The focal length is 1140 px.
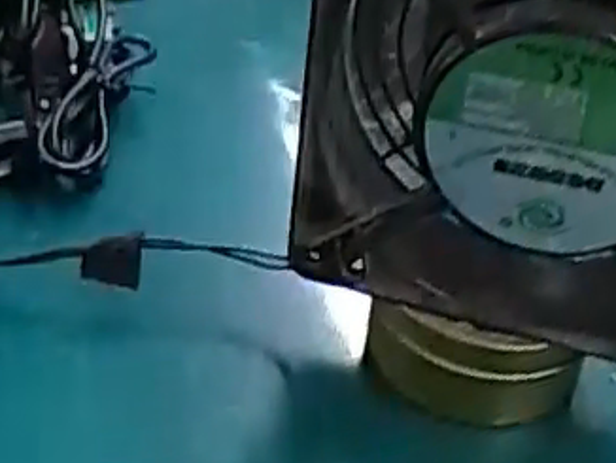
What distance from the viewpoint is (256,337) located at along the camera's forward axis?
0.351 metres

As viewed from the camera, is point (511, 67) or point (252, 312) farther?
point (252, 312)

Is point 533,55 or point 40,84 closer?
point 533,55

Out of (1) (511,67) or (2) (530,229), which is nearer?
(1) (511,67)

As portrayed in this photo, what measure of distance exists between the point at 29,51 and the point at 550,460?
0.225 metres

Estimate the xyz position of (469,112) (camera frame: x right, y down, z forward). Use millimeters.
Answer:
(37, -28, 263)

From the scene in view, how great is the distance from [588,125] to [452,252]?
0.061 meters

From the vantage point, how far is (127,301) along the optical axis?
1.115ft

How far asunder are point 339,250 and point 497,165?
54 mm

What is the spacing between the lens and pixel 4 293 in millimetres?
337

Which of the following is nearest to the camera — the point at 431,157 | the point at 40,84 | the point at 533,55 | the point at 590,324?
the point at 533,55

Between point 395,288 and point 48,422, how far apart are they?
0.356 feet

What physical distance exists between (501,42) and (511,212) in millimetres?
46

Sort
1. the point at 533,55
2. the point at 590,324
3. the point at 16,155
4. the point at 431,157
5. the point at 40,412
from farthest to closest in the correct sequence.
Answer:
1. the point at 16,155
2. the point at 40,412
3. the point at 590,324
4. the point at 431,157
5. the point at 533,55

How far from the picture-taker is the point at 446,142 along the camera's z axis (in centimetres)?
27.0

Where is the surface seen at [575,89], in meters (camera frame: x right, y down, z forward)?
(0.059, -0.031, 0.250)

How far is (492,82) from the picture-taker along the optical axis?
0.835 feet

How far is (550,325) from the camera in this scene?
30.3 centimetres

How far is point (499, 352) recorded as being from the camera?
0.988 feet

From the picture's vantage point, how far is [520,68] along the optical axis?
0.821 ft

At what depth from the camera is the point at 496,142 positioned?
26.5 centimetres

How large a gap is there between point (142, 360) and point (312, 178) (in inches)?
3.60

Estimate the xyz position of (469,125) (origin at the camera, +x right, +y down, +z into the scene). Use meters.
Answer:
(0.038, -0.025, 0.265)
